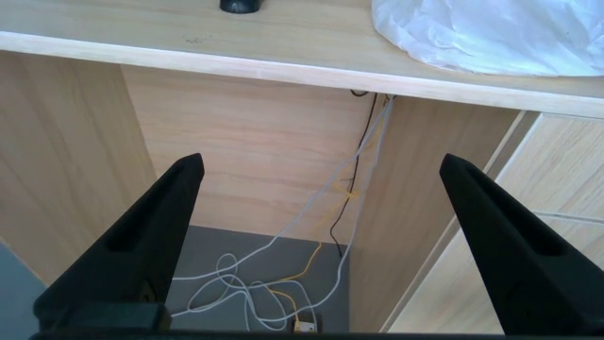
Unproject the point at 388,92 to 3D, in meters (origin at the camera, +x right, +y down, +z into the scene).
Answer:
(0.074, -0.069, 0.266)

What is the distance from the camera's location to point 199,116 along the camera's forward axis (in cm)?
90.2

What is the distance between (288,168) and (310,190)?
0.382ft

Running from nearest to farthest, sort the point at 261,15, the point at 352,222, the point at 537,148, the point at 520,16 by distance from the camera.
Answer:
the point at 520,16 → the point at 537,148 → the point at 261,15 → the point at 352,222

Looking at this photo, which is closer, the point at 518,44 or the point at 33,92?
the point at 518,44

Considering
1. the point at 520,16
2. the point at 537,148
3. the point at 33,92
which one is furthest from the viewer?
the point at 33,92

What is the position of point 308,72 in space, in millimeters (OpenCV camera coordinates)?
(5, -84, 262)

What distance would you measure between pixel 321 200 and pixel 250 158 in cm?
28.7

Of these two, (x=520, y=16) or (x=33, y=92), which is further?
(x=33, y=92)

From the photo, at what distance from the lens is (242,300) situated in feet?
3.521

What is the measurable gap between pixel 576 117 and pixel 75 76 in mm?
875

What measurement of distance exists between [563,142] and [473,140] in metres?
0.096

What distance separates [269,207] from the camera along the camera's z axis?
1.139 m

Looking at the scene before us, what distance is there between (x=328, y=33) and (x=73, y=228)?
77.0 centimetres

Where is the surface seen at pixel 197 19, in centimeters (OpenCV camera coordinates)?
(-11.4, -16.8, 34.0)

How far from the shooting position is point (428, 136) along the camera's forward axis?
0.525 meters

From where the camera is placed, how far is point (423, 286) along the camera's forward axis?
505 mm

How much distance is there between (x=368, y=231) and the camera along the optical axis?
0.891 meters

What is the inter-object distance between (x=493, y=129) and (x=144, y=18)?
398 mm

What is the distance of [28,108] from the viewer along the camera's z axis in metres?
0.596

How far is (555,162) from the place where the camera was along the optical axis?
0.308 meters

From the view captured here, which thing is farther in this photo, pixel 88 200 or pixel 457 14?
pixel 88 200

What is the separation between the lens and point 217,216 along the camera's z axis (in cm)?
121.7
